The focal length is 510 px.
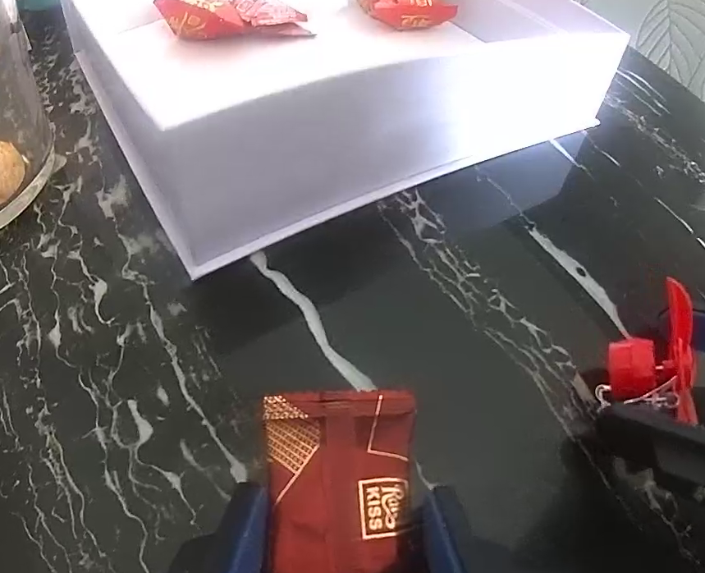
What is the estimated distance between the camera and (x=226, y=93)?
225 mm

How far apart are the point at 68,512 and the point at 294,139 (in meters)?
0.125

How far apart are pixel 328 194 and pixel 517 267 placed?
7.1cm

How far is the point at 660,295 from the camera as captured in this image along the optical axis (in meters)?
0.175

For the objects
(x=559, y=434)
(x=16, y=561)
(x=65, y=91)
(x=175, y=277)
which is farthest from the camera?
(x=65, y=91)

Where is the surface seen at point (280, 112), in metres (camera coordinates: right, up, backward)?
(-0.020, 0.049, -0.134)

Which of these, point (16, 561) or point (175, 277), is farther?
point (175, 277)

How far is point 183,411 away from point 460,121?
141 millimetres

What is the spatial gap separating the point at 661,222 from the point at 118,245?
0.230 meters

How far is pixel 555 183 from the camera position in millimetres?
207

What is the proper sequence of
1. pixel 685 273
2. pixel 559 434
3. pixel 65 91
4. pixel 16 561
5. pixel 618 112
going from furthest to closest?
pixel 618 112
pixel 65 91
pixel 685 273
pixel 559 434
pixel 16 561

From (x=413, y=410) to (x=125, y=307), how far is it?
0.320ft

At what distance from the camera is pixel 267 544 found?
103 mm

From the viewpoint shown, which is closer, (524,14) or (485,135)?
(485,135)

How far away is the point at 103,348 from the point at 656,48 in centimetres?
54.2

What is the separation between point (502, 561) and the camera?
3.19 inches

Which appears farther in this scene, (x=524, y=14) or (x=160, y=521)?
(x=524, y=14)

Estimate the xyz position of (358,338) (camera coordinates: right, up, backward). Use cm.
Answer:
(0.2, -1.6, -15.2)

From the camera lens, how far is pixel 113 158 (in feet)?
0.650

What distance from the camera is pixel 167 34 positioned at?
26.7 cm

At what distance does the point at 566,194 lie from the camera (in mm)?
204

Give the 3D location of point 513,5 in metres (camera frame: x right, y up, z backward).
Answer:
(0.091, 0.165, -0.249)

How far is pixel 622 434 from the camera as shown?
123mm
